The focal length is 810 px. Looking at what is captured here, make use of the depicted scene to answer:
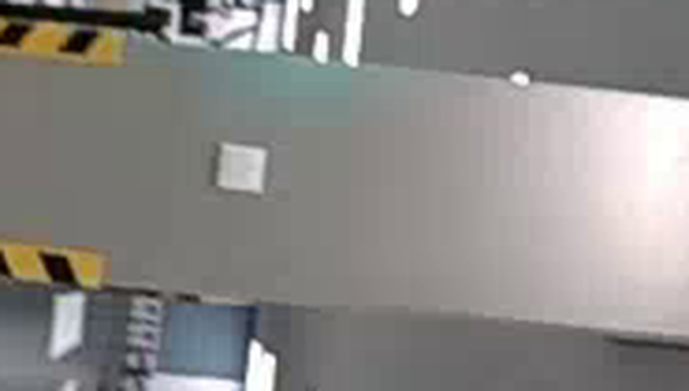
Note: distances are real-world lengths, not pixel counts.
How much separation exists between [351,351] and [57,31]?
18.758ft

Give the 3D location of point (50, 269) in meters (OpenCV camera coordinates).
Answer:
(-0.816, 0.203, 2.130)

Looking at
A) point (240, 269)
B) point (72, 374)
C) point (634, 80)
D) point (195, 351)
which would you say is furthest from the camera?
point (195, 351)

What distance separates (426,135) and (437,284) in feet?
1.38

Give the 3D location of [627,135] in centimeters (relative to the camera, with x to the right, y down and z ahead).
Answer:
(77.2, -15.8, 248.2)

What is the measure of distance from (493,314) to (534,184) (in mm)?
385

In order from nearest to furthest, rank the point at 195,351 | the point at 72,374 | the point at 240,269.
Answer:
the point at 240,269
the point at 72,374
the point at 195,351

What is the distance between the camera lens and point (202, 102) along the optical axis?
7.424 feet

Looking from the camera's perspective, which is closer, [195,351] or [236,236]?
[236,236]

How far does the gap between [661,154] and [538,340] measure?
1629 mm

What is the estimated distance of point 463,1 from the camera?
5.60m

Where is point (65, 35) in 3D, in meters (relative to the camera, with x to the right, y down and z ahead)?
(-0.786, -0.454, 2.210)

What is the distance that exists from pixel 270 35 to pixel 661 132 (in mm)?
8052

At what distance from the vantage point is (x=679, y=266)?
8.079ft

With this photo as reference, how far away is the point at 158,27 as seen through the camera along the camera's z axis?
2639 millimetres

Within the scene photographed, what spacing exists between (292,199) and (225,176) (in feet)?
0.65

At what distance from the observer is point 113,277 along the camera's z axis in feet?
7.08

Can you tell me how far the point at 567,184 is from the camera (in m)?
2.43

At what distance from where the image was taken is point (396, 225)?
2.33 m

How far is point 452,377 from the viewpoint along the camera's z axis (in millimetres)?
4934

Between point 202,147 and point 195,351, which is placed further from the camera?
point 195,351

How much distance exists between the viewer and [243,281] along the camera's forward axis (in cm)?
222.4

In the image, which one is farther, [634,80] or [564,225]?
[634,80]
